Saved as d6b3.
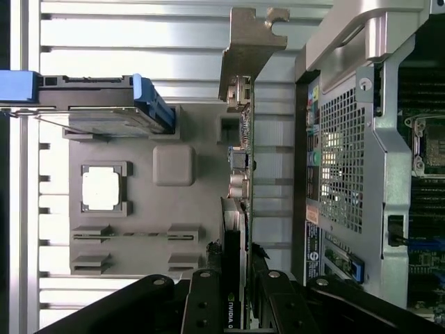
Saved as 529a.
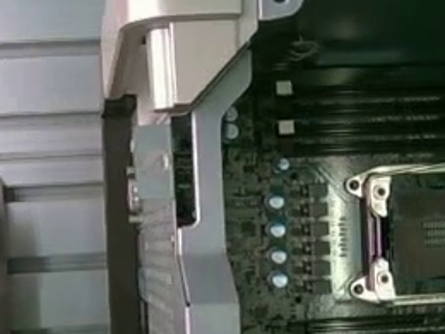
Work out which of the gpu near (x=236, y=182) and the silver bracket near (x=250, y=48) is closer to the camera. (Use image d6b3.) the silver bracket
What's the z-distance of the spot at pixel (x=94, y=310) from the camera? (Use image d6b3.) about 81mm
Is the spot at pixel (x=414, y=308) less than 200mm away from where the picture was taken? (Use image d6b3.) no
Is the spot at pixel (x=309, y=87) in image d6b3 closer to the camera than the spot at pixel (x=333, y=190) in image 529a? yes
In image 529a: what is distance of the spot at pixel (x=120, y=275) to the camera about 351mm
